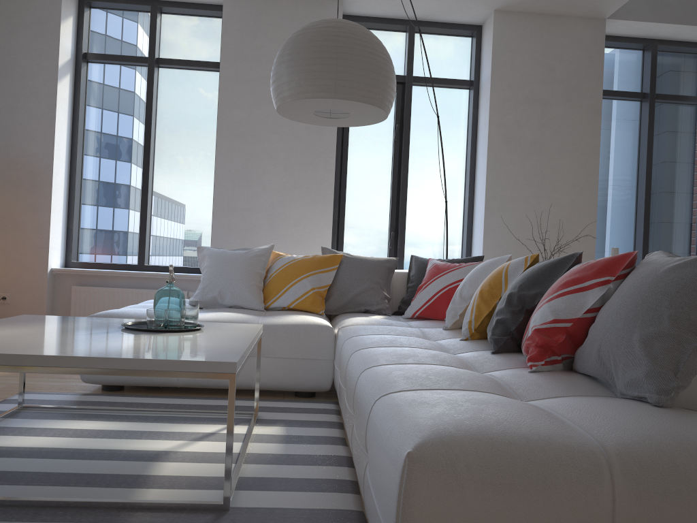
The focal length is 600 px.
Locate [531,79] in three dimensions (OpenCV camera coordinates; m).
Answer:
(1.58, -1.57, 5.22)

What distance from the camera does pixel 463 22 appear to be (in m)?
5.50

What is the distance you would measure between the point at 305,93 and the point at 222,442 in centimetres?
151

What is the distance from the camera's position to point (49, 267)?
495 centimetres

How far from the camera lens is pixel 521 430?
1.22m

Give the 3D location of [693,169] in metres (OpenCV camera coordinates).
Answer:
(3.32, -0.88, 5.81)

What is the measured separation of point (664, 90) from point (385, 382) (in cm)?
538

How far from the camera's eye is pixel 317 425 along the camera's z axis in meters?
2.73

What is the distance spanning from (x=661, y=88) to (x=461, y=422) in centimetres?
569

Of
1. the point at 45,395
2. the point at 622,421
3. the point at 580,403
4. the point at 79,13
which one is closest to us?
the point at 622,421

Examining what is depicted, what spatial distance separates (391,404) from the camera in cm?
148

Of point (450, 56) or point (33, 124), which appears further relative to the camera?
point (450, 56)

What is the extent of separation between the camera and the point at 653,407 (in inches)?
56.5

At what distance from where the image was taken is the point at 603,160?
575 cm

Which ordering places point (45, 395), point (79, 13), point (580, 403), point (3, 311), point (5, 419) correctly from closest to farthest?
point (580, 403), point (5, 419), point (45, 395), point (3, 311), point (79, 13)

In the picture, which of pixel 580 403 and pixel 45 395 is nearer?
pixel 580 403

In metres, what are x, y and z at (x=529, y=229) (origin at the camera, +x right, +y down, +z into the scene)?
(1.57, -0.27, 5.22)

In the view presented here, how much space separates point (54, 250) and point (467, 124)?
150 inches

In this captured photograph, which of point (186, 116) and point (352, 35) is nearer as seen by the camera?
point (352, 35)

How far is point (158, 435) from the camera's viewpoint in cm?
246

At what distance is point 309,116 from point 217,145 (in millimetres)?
2260

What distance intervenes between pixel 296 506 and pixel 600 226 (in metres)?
4.80

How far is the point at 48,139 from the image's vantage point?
493 cm
